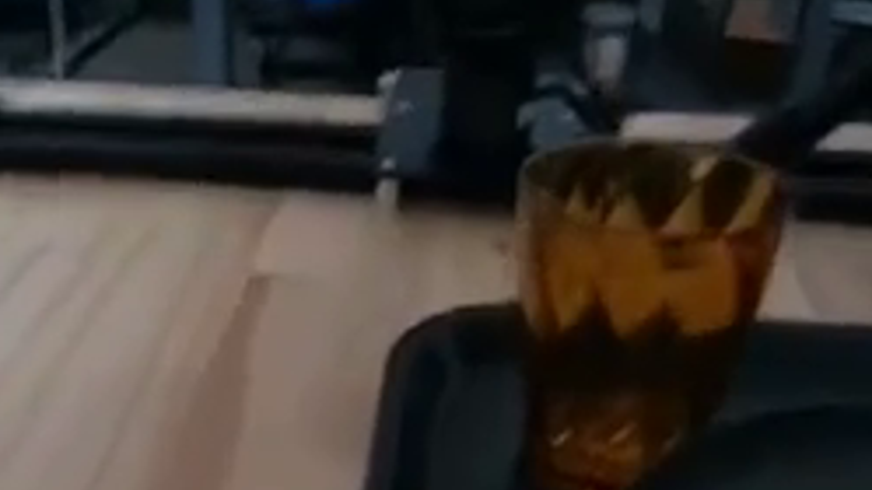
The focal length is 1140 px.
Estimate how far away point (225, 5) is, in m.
2.60
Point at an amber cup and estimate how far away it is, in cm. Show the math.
Position in the image: (607, 183)
Edges: (651, 145), (651, 470)
Size in the image = 470 - 145 = 325 px
Real size: about 11.6 cm
Distance from the camera = focal length * real size / size in the image = 1140 * 11.6 / 325 = 40.7 cm
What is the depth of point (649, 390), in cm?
38.5
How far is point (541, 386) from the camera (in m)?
0.41
